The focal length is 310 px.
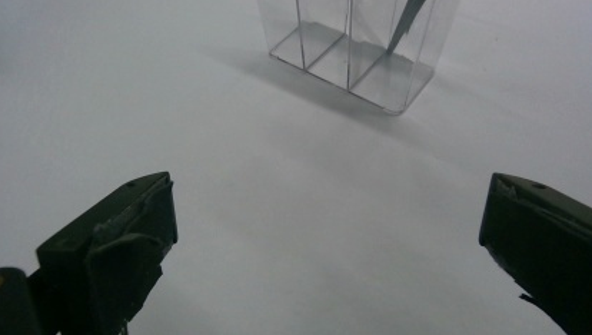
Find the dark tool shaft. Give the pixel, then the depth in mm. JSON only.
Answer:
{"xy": [408, 17], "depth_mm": 159}

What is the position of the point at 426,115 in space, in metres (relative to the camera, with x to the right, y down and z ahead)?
(0.092, -0.037, 0.217)

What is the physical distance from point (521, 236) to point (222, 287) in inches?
5.64

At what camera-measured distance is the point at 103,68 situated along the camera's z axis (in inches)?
11.25

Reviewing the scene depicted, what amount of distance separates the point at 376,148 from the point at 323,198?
0.051 m

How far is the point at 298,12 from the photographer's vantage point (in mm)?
204

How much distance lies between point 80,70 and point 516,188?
344 mm

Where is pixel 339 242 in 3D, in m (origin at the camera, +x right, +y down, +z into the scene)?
(0.025, 0.042, 0.175)

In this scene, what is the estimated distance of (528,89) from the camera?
0.722 feet

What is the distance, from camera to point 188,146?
0.742ft

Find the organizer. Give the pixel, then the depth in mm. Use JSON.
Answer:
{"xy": [331, 46], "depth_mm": 209}

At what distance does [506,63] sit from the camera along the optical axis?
235 millimetres

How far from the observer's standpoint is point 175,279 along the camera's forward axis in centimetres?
17.5

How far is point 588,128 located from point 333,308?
0.199 m

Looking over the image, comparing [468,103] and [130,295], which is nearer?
[130,295]

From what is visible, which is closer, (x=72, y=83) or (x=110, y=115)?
(x=110, y=115)

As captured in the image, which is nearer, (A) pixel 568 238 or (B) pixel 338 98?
(A) pixel 568 238

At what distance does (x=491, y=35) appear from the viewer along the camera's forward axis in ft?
0.830

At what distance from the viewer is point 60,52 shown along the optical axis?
1.003 ft
